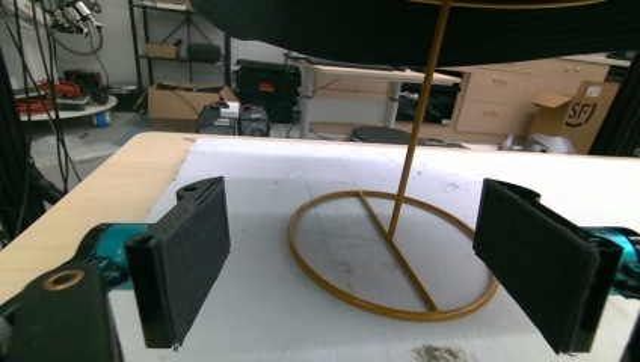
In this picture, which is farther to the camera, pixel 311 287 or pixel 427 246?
pixel 427 246

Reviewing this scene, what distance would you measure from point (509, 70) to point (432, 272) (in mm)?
3197

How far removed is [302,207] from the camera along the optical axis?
291 millimetres

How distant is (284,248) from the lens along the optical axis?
9.54 inches

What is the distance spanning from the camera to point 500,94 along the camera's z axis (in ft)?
9.533

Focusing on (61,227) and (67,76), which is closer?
(61,227)

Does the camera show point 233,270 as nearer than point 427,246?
Yes

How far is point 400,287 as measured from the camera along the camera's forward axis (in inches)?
8.46

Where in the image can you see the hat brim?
(393,30)

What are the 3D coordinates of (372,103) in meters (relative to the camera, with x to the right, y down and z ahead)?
(0.347, -0.525, 2.207)

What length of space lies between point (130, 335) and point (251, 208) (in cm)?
14.1

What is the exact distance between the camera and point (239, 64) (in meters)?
2.772

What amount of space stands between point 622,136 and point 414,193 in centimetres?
137.7

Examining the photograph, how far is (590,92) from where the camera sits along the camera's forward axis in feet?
8.731

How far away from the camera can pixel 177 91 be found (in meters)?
2.401

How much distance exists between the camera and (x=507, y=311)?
0.668ft

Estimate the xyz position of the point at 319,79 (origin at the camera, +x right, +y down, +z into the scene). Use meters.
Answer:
(-0.009, -0.779, 2.500)

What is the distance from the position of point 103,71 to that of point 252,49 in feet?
4.209
